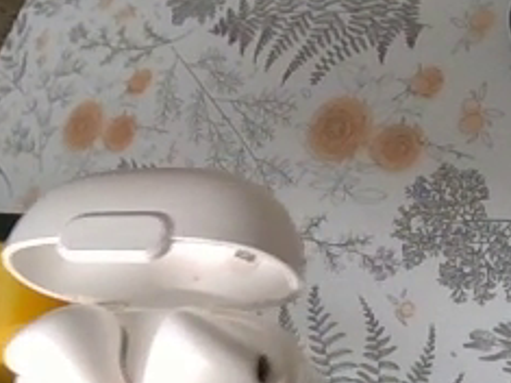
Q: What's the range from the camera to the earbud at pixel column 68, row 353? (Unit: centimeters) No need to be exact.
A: About 12 centimeters.
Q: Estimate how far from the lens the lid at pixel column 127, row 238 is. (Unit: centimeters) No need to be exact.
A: About 11 centimeters.
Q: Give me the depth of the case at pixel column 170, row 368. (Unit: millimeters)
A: About 112 millimeters.
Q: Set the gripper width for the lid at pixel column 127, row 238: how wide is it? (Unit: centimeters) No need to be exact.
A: About 2 centimeters.
